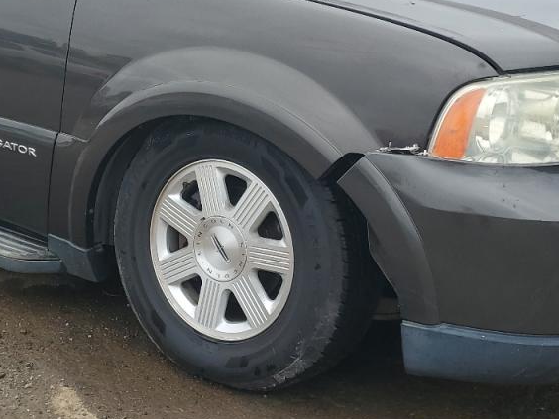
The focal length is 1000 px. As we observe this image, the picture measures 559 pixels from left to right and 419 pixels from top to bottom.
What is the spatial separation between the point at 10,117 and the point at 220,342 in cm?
106

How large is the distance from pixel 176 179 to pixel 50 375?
2.52 feet

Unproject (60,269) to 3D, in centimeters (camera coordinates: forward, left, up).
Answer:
(341, 75, -21)

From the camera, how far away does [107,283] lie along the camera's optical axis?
3942mm

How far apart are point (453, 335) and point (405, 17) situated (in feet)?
2.86

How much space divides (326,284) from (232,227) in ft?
1.13

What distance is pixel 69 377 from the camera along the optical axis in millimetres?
3188

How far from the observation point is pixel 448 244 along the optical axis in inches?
104

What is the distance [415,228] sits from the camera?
8.65ft

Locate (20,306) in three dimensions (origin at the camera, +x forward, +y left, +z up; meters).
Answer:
(3.70, 0.97, -0.37)

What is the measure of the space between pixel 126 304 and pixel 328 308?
1.20 meters

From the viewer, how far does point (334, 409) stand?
10.2 ft

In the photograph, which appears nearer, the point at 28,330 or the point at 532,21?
the point at 532,21

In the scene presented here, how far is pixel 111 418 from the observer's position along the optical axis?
9.71ft

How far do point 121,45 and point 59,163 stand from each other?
0.47 metres

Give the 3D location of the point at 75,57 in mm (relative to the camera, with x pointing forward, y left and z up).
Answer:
(3153, 656, 488)

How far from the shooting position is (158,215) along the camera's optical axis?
311 cm

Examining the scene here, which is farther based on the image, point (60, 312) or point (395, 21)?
point (60, 312)

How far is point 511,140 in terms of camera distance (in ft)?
8.77

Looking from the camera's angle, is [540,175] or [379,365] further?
[379,365]

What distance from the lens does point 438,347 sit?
2750mm
